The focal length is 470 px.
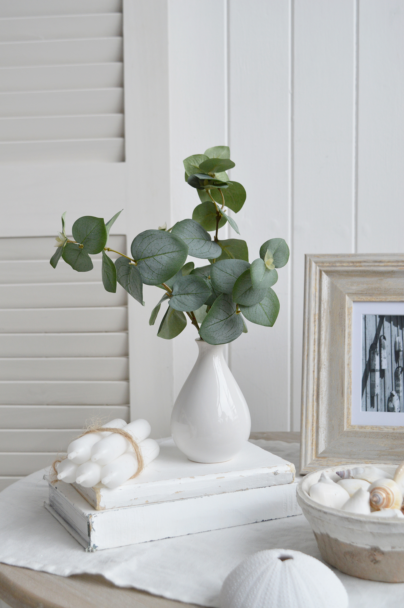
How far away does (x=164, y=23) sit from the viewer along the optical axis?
0.94 metres

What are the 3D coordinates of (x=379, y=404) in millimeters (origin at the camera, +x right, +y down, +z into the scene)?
(284, 160, 753)

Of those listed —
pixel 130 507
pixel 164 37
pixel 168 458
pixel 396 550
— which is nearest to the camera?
pixel 396 550

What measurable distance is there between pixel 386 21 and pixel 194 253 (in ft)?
2.45

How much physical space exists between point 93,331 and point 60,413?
0.61 feet

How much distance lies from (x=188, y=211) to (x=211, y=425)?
544 millimetres

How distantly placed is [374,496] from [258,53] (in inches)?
35.3

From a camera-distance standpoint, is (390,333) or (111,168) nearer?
(390,333)

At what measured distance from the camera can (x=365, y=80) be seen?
998mm

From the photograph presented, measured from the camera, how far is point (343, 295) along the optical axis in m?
0.77

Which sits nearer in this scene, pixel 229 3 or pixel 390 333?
pixel 390 333

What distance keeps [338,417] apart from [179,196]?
565 millimetres

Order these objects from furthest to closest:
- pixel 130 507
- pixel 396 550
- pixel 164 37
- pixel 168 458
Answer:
pixel 164 37 > pixel 168 458 > pixel 130 507 > pixel 396 550

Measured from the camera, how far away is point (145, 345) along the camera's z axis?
0.98m

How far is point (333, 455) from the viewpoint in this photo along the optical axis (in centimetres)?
73

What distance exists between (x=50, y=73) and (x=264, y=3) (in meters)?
0.47

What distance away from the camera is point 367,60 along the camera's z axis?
0.99 m

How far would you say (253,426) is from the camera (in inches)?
41.3

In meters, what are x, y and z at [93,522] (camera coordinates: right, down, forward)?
(-0.12, 0.25, 0.53)

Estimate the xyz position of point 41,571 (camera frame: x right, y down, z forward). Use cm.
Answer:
(-17, 29, 50)

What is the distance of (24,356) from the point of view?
39.7 inches

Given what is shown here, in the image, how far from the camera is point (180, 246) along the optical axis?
57 cm

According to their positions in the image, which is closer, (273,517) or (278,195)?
(273,517)
